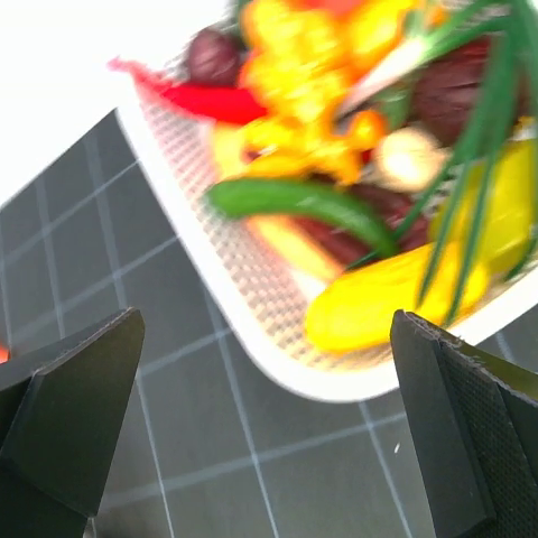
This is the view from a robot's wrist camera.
width of the dark purple round fruit at column 212, row 62 (cm)?
=> 4.7
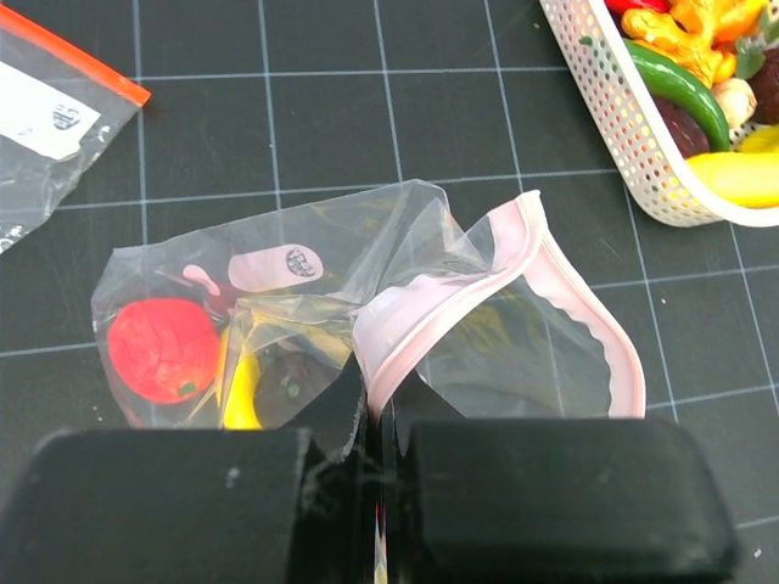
width of the red fruit at column 163, row 340 (cm)?
=> 7.9
